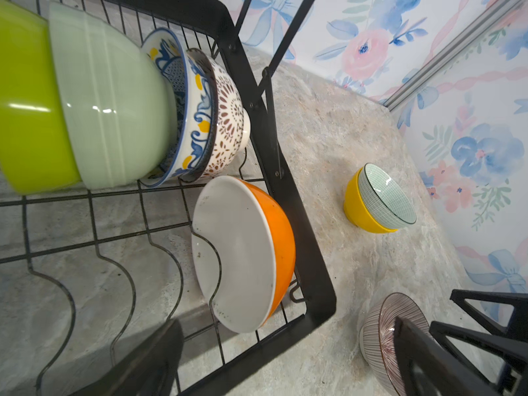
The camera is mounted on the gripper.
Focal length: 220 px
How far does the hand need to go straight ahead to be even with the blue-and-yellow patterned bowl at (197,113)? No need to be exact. 0.11 m.
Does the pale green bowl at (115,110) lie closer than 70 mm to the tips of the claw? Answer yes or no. No.
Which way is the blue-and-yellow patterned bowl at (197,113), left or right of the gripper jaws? Left.
